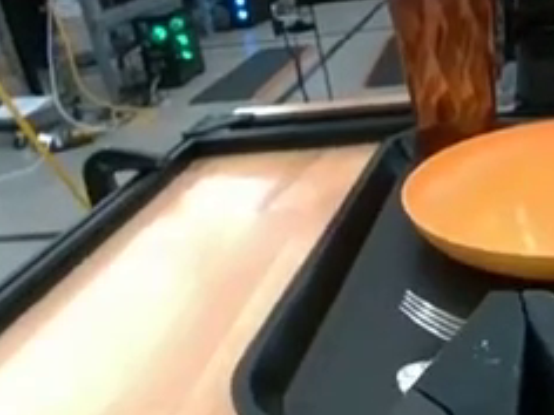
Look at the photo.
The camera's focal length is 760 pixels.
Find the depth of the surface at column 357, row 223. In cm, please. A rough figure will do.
57 cm
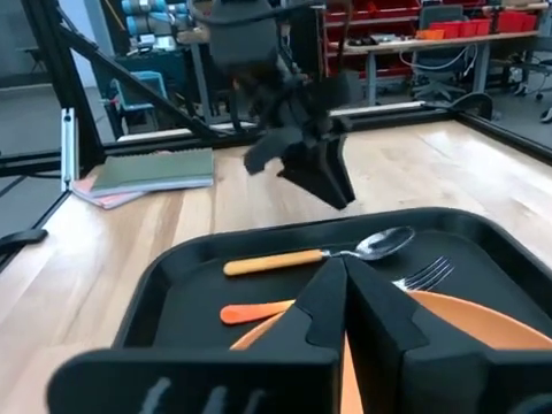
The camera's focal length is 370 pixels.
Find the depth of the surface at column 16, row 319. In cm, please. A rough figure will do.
35 cm
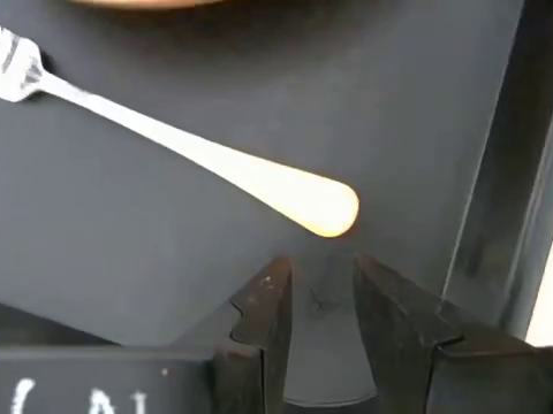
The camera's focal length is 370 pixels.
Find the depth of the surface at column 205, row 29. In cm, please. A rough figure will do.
16 cm
